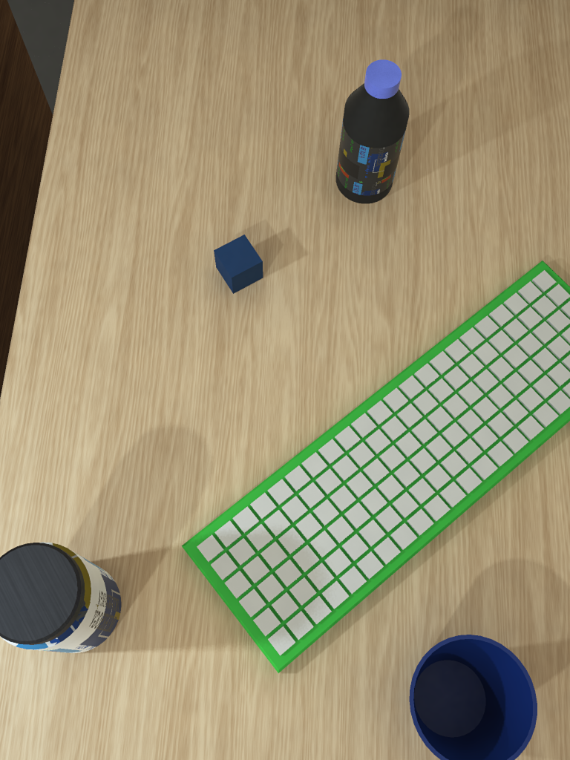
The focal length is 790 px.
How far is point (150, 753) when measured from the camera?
2.045 feet

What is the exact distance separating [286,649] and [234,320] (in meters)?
0.30

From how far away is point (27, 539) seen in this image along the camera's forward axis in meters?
0.68

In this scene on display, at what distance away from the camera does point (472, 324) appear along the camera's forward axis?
739mm

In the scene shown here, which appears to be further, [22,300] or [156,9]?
[156,9]

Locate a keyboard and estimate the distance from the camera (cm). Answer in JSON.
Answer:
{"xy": [393, 471], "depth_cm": 69.0}

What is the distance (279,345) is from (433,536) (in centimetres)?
22.4

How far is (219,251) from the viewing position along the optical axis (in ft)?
2.43

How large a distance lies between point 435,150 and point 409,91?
0.08 metres

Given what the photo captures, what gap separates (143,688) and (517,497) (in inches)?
14.00

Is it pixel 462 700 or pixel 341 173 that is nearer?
pixel 462 700

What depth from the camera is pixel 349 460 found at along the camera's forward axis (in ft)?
2.26

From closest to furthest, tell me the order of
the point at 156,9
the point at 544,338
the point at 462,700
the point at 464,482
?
the point at 462,700 < the point at 464,482 < the point at 544,338 < the point at 156,9

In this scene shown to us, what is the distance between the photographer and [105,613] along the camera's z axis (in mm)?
598

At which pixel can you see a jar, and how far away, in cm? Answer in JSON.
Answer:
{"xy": [56, 600], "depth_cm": 52.7}

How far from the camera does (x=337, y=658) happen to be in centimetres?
65.0

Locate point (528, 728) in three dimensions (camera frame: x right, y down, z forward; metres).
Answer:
(0.172, 0.246, 0.558)

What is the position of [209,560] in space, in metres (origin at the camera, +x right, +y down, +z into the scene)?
(-0.063, 0.150, 0.659)

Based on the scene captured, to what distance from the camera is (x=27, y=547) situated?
0.54 m
